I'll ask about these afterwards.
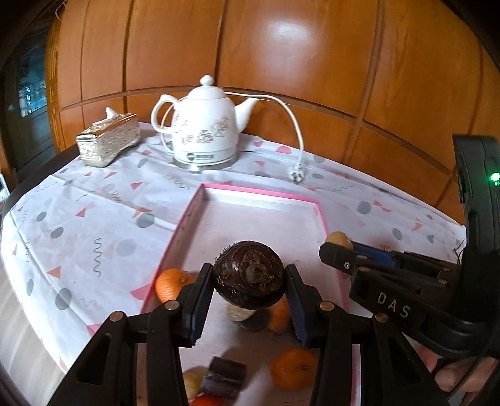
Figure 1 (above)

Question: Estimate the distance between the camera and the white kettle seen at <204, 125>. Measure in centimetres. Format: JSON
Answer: {"answer_cm": 32.0}

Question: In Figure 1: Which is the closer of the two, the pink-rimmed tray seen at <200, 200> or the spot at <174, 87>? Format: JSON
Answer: {"answer": "pink-rimmed tray seen at <200, 200>"}

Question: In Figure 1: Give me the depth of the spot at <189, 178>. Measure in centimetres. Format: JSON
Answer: {"answer_cm": 34.4}

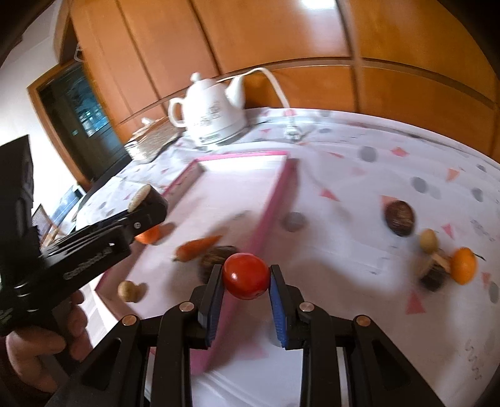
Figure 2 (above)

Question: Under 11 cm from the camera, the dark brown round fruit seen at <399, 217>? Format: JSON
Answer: {"answer": false}

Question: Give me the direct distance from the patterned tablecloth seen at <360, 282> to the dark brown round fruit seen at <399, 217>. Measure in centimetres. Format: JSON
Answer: {"answer_cm": 8.5}

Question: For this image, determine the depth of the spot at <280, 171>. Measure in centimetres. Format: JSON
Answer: {"answer_cm": 23.7}

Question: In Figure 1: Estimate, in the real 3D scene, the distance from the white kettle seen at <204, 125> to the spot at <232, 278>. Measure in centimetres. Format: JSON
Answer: {"answer_cm": 30.8}

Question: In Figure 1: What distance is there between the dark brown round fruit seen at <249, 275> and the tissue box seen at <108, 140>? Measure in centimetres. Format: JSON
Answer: {"answer_cm": 48.2}

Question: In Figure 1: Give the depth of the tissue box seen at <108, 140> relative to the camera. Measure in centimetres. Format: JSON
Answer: {"answer_cm": 35.4}

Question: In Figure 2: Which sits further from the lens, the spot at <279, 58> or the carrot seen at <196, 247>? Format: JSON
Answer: {"answer": "spot at <279, 58>"}

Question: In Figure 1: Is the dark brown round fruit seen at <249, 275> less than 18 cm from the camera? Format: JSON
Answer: {"answer": true}

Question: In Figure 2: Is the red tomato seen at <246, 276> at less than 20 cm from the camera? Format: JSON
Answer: {"answer": true}

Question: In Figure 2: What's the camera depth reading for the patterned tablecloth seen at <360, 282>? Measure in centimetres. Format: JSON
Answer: {"answer_cm": 14.8}

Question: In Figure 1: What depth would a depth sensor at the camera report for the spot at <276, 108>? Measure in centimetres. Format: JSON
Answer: {"answer_cm": 42.2}

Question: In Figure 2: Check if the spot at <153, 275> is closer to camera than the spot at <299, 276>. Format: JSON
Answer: {"answer": false}

